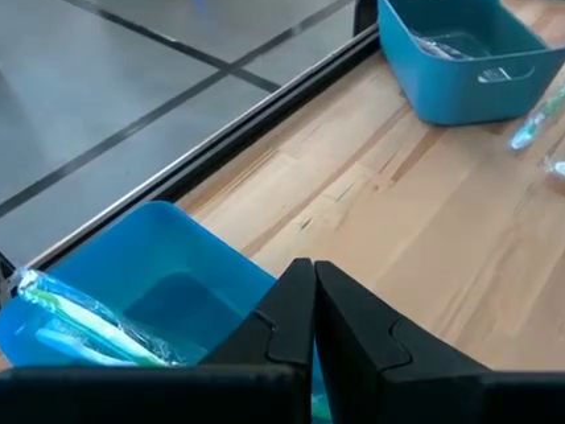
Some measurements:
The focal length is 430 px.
Could you estimate how far the spot at pixel (464, 252) is from the camera? Reply in plain English.
Answer: The camera sees the spot at pixel (464, 252) at a depth of 32.6 cm.
Could you estimate how far the spot at pixel (399, 69) is from the camera? Reply in plain English.
Answer: The spot at pixel (399, 69) sits 45.7 cm from the camera.
Estimate the camera's range to the spot at pixel (395, 415). Reply in plain English.
Answer: From the viewpoint of this photo, the spot at pixel (395, 415) is 5.3 cm away.
I need to know if the spot at pixel (238, 134) is closer than 95 cm to the camera. (yes/no)
Answer: Yes.
As seen in the photo, which lies farther from the camera: the spot at pixel (17, 5) or the spot at pixel (116, 36)? Reply in plain English.
Answer: From the camera's viewpoint, the farther of the spot at pixel (17, 5) and the spot at pixel (116, 36) is the spot at pixel (17, 5).
